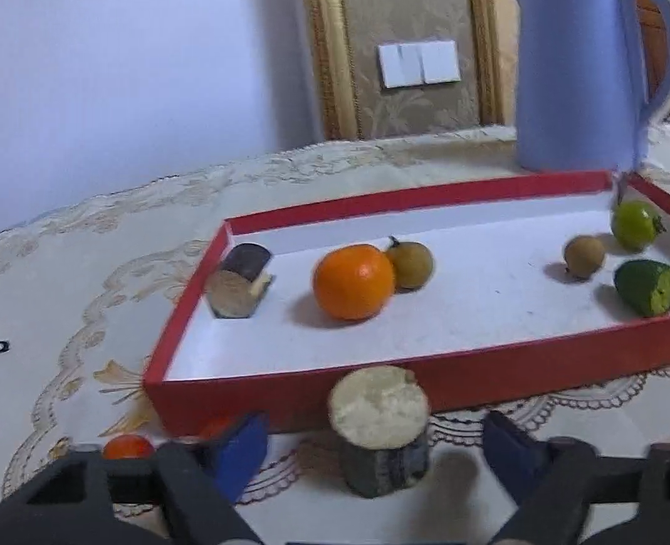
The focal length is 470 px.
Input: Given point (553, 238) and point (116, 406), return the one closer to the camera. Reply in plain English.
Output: Closer: point (116, 406)
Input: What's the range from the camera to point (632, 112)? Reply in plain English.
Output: I'd say 38.0 cm.
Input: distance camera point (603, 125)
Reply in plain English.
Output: 38.7 cm.
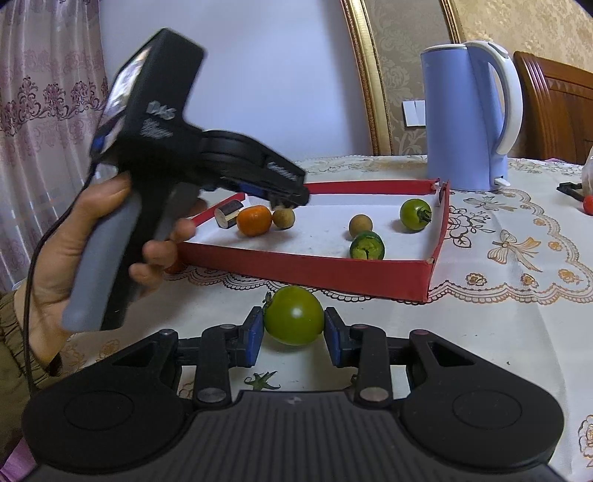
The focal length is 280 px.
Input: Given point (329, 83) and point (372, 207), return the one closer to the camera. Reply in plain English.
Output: Closer: point (372, 207)
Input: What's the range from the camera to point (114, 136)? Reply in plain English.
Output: I'd say 11.8 cm.
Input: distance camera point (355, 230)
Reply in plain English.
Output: 28.1 cm.
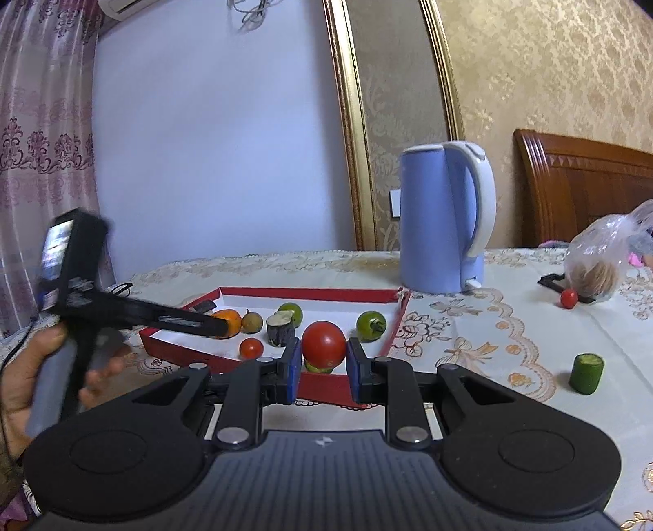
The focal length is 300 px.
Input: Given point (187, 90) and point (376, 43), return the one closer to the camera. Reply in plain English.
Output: Closer: point (376, 43)
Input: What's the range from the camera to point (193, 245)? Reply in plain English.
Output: I'd say 120.4 cm.
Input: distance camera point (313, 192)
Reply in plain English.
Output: 109.3 cm.
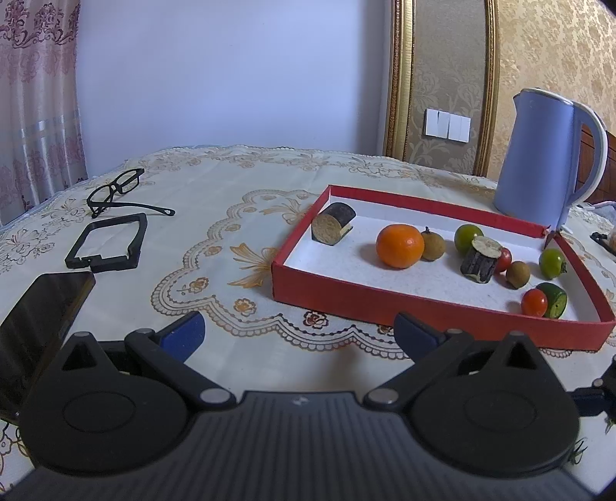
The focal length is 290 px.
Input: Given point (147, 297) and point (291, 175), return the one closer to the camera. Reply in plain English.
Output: Closer: point (147, 297)
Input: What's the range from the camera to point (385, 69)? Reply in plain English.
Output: I'd say 77.2 cm.
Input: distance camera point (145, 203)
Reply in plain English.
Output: 37.7 cm.
